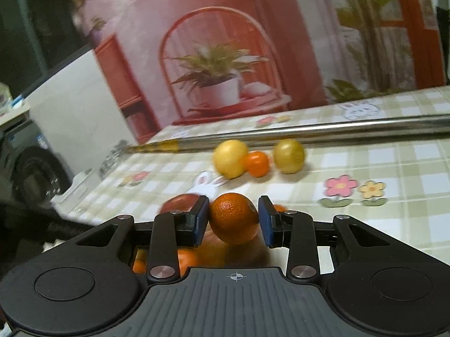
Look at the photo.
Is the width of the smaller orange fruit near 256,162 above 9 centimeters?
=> no
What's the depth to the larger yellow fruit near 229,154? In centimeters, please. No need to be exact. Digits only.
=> 35
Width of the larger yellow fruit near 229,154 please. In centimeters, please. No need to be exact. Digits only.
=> 5
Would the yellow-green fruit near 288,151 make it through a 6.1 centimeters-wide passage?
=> yes
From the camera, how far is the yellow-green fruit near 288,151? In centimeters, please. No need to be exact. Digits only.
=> 31
